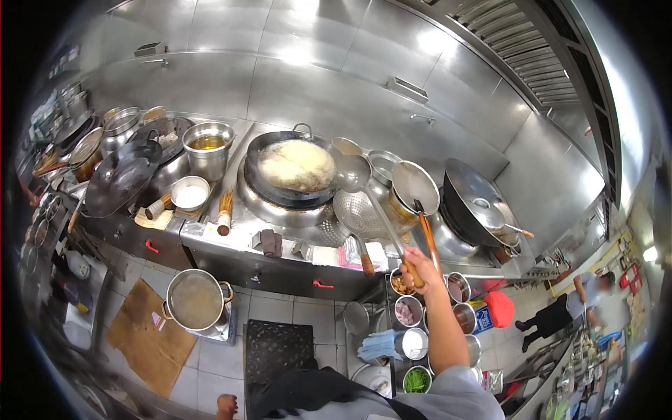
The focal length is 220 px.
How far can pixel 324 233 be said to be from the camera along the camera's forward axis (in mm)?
951

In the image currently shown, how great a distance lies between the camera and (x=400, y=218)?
38.63 inches

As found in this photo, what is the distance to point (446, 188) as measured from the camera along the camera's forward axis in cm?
119.9

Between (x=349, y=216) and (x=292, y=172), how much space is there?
1.104 ft

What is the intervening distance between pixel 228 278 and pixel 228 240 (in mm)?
439

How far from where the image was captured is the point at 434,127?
130.1cm

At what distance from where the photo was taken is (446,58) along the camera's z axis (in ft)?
3.481

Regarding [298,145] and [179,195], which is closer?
[179,195]

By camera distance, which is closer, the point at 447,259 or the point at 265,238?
the point at 265,238

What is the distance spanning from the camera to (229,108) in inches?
46.24

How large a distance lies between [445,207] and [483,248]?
1.392ft

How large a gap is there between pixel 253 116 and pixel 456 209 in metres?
1.415

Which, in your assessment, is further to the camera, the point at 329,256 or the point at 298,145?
the point at 298,145

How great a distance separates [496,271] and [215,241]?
1.634 metres

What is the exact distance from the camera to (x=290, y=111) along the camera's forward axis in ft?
4.177

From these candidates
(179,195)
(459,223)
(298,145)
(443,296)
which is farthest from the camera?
(459,223)

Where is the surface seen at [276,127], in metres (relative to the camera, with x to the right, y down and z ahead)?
(-0.427, -0.578, 1.299)

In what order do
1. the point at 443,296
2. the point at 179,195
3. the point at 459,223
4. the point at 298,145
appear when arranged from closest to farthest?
the point at 443,296, the point at 179,195, the point at 298,145, the point at 459,223

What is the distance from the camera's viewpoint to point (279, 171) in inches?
33.65

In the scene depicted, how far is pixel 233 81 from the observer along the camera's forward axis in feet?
3.351

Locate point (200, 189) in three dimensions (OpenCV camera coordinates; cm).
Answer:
(-55.3, -10.0, 71.1)

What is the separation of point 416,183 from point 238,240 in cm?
87.3

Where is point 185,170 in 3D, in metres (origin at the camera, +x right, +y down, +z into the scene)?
(-0.790, -0.224, 0.864)
